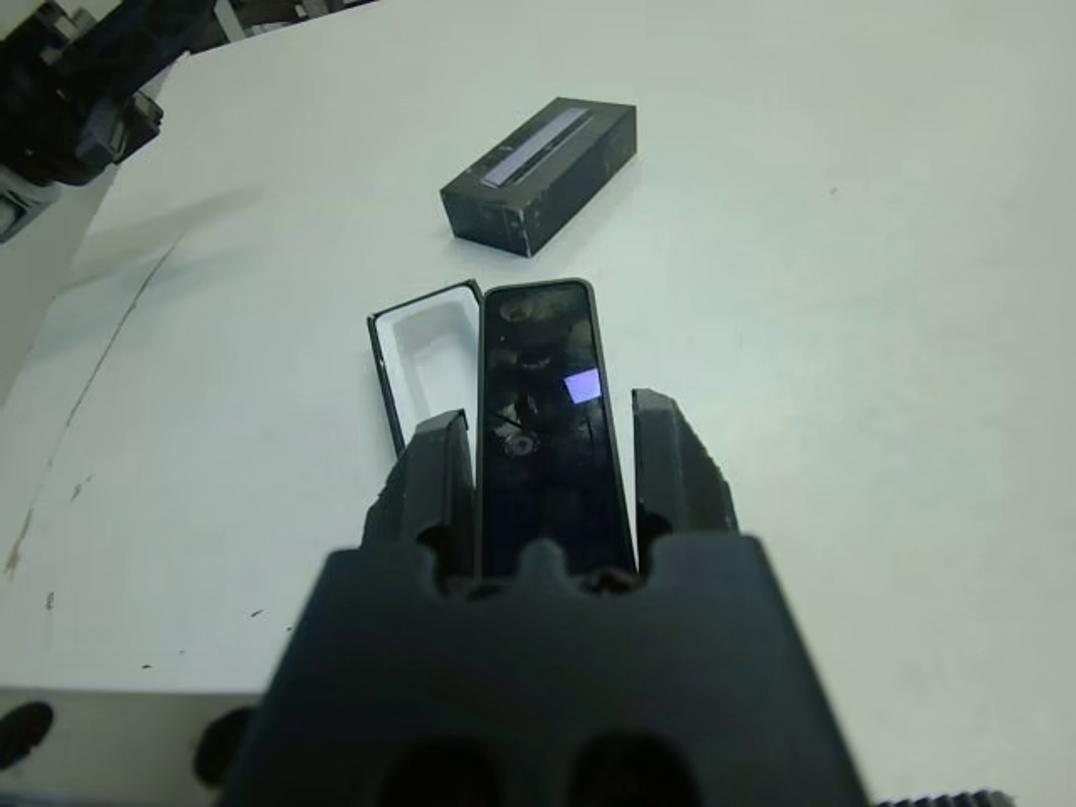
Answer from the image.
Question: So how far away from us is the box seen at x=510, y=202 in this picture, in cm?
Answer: approximately 24.0 cm

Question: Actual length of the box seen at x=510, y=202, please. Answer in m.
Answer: approximately 0.121 m

